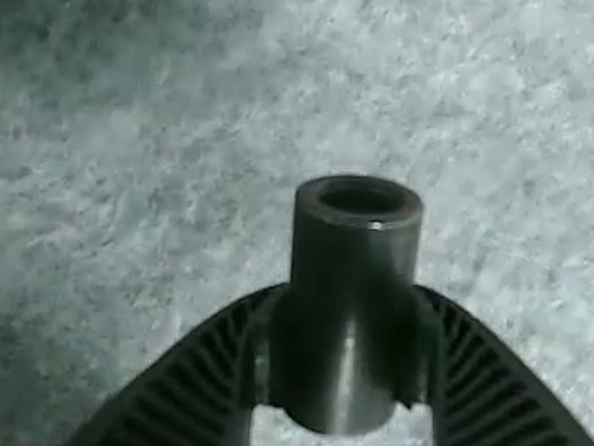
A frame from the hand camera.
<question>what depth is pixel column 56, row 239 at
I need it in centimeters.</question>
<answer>Depth: 21.5 cm.</answer>
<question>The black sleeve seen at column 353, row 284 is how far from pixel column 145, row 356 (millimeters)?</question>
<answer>It comes to 120 mm.</answer>
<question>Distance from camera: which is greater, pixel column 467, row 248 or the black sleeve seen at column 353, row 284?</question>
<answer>pixel column 467, row 248</answer>
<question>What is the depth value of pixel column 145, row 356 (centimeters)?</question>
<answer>I'd say 21.7 cm.</answer>
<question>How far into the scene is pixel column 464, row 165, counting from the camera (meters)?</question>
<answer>Around 0.239 m.</answer>
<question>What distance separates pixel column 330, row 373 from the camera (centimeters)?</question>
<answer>11.6 cm, roughly.</answer>
